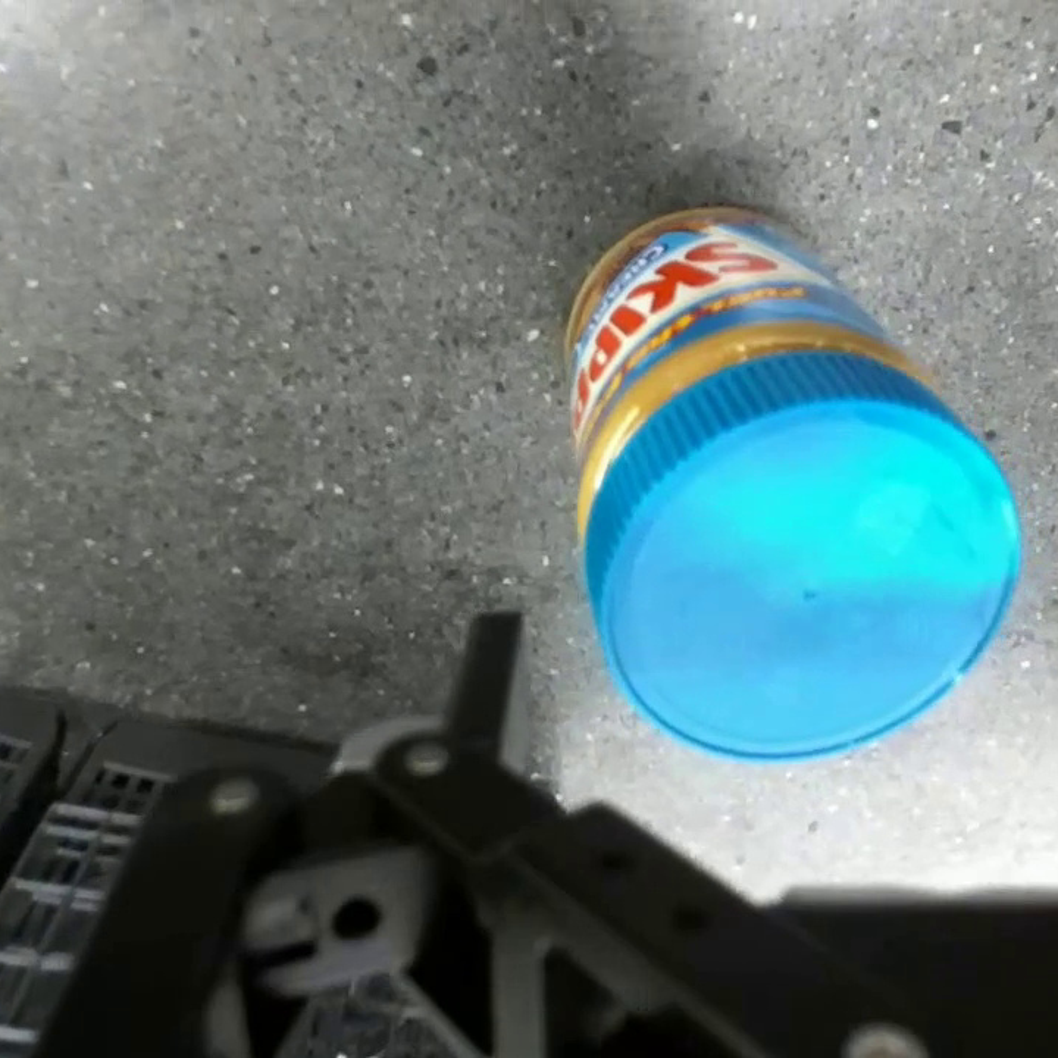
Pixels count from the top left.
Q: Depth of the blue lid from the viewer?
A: 16.7 cm
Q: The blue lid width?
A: 6.8 cm
